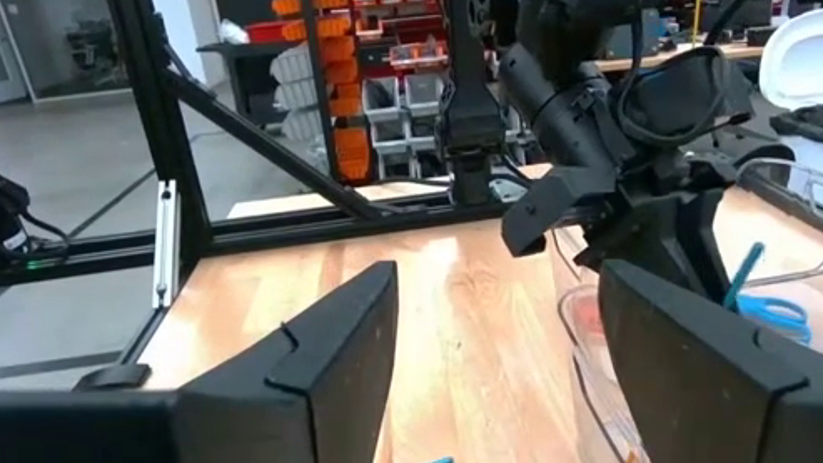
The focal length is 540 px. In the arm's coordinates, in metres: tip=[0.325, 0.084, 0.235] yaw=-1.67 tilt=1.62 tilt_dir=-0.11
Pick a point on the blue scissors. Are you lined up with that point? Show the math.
Blue scissors: pixel (770, 311)
Where the gripper would land if lowered straight down: below the image
Error right in the image: about 0.237 m
Error up in the image: about 0.307 m
Image right, in the arm's axes = (cos(yaw), sin(yaw)) = (cos(-1.67), sin(-1.67)) = (-0.099, -0.995)
Image up, in the arm's axes = (-sin(yaw), cos(yaw)) = (0.995, -0.099)
Move = error right * image right + error up * image up = 0.237 * (-0.099, -0.995) + 0.307 * (0.995, -0.099) = (0.282, -0.266) m
Goal = tip + move = (0.325, 0.084) + (0.282, -0.266) = (0.607, -0.182) m
Distance to move = sqrt(0.282^2 + (-0.266)^2) = 0.388 m
Lined up (within 0.02 m)? 0.388 >= 0.02, so no
